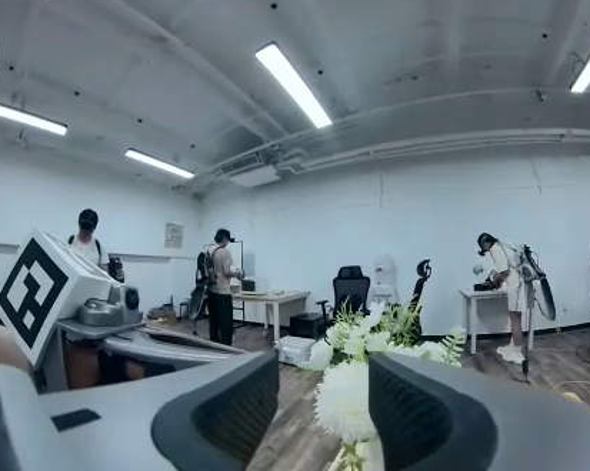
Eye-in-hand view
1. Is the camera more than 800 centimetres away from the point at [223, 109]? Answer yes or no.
No
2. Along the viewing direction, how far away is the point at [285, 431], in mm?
Roughly 1342 millimetres
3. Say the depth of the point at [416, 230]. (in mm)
Roughly 3304 millimetres
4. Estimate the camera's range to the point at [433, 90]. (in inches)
Roughly 118.9 inches
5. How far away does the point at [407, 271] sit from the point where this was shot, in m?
Roughly 3.268 metres
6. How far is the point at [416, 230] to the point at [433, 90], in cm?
Roughly 255.9 centimetres
